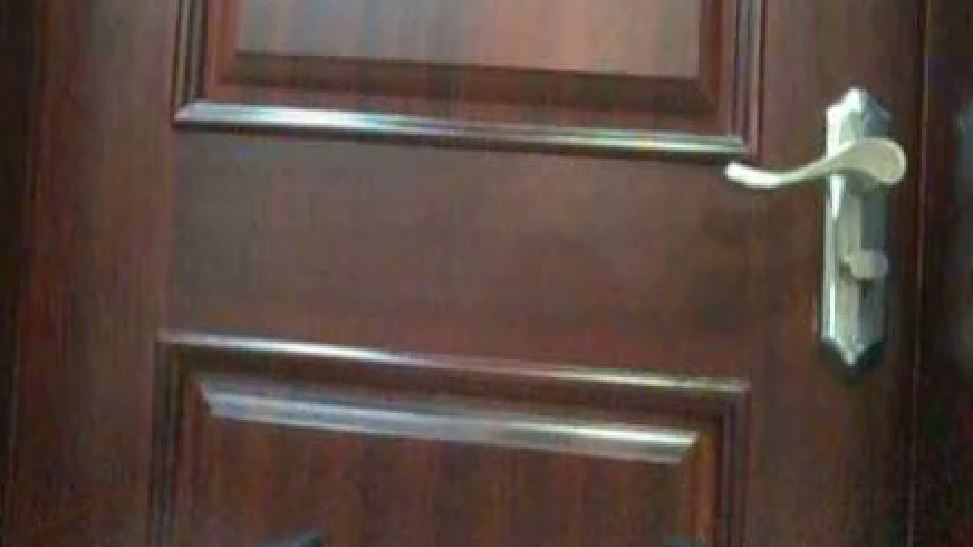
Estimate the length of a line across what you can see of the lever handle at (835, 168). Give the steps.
Real span: about 10.9 cm
Opposite edges: (739, 185), (904, 157)
Apparent span = sqrt((904 - 739)^2 + (185 - 157)^2) = 167 px
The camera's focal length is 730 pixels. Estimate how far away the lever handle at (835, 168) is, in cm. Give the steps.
Depth = focal length * real span / apparent span = 730 * 10.9 / 167 = 47.6 cm
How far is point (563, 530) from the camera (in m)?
0.54
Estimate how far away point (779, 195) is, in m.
0.53
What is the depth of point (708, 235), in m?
0.53
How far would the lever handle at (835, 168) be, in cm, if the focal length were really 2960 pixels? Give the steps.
Depth = focal length * real span / apparent span = 2960 * 10.9 / 167 = 193.2 cm
